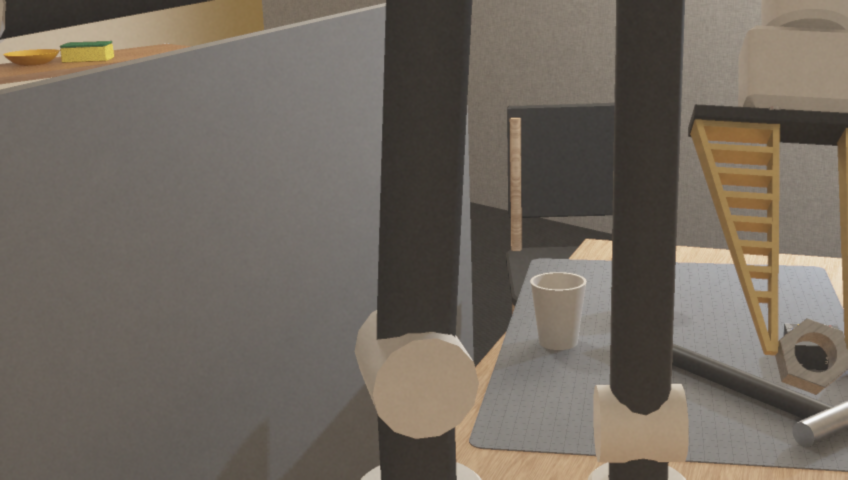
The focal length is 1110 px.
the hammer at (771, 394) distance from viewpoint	1.2 metres
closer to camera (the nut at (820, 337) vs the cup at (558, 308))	the nut
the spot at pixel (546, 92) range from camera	4.8 metres
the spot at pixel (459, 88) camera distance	0.9 metres
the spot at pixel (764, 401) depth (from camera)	1.2 metres
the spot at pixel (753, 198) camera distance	0.5 metres
